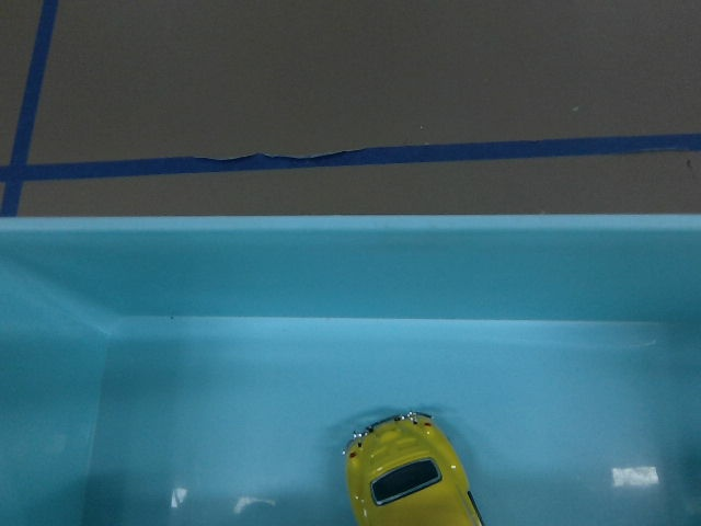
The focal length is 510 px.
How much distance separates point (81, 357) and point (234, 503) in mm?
95

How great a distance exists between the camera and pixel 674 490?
21.2 cm

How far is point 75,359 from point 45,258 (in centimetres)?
6.9

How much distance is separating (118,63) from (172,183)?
0.09m

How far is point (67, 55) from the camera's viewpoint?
0.31m

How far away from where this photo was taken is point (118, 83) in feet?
0.97

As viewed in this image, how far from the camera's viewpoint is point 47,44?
0.31 m

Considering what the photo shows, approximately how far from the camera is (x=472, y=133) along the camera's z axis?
10.61 inches

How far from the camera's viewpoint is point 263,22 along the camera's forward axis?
302 mm

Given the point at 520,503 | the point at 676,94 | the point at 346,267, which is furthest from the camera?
the point at 676,94

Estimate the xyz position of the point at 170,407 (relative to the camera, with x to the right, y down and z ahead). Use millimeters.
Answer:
(-84, 68, 236)

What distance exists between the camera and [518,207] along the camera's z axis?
0.26m

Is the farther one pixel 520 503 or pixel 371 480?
pixel 520 503

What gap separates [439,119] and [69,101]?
0.21 meters

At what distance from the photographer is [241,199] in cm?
26.8

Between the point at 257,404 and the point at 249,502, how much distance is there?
0.04 meters

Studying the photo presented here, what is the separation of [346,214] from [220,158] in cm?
7.7

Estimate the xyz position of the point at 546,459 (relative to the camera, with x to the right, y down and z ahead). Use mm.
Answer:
(84, 86, 218)

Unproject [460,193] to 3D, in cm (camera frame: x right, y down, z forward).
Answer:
(5.6, -3.5, 26.0)

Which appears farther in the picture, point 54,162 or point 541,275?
point 54,162

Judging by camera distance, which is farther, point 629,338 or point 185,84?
point 185,84

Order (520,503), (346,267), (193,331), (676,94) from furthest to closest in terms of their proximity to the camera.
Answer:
1. (676,94)
2. (193,331)
3. (520,503)
4. (346,267)

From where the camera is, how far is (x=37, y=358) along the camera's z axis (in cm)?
20.2
